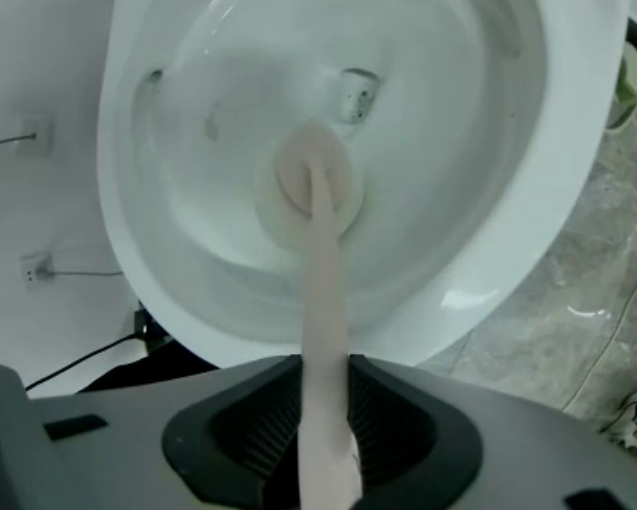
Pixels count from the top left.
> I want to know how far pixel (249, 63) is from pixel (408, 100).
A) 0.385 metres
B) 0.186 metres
B
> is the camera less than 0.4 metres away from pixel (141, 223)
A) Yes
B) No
A
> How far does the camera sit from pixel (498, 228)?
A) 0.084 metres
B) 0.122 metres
A
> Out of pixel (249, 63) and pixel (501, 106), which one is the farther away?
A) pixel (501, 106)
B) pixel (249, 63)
B
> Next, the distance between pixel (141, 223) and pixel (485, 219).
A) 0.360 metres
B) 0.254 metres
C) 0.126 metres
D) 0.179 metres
B
